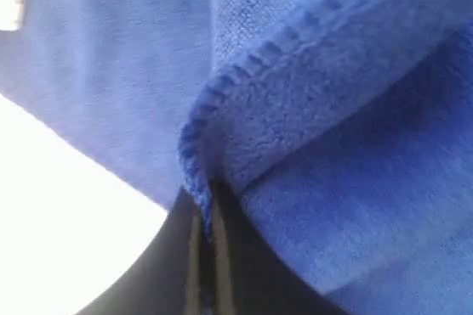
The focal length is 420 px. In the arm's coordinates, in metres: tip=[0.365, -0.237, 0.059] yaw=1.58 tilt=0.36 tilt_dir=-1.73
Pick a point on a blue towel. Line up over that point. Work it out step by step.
Blue towel: pixel (335, 44)
Spot straight below the gripper: (233, 169)
Offset right in the image ≈ 0.030 m
Offset up in the image ≈ 0.048 m
Image right, in the arm's axes = (cos(yaw), sin(yaw)) = (cos(1.58), sin(1.58)) = (-0.009, 1.000)
Image up, in the arm's axes = (-sin(yaw), cos(yaw)) = (-1.000, -0.009)
Move = offset right · image right + offset up · image up = 0.030 · (-0.009, 1.000) + 0.048 · (-1.000, -0.009) = (-0.048, 0.030) m
Target = tip + move = (0.365, -0.237) + (-0.048, 0.030) = (0.317, -0.207) m
Length of the move = √((-0.048)² + 0.030²) = 0.057 m
Lined up to begin with (within 0.02 m)? 0.057 ≥ 0.02, so no
